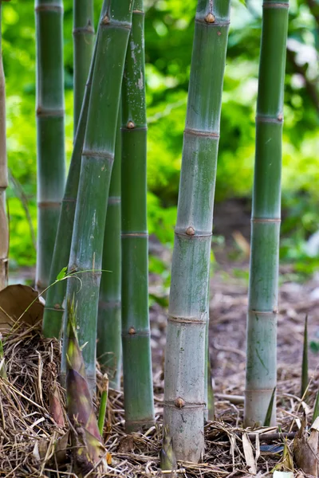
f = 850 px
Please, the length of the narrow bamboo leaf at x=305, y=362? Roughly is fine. roughly 0.2 meters
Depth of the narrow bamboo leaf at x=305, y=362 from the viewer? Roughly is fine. roughly 2.1 meters
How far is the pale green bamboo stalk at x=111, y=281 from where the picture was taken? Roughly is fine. roughly 2.2 meters
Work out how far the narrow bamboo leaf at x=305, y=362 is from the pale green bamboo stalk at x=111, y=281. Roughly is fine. roughly 0.5 meters
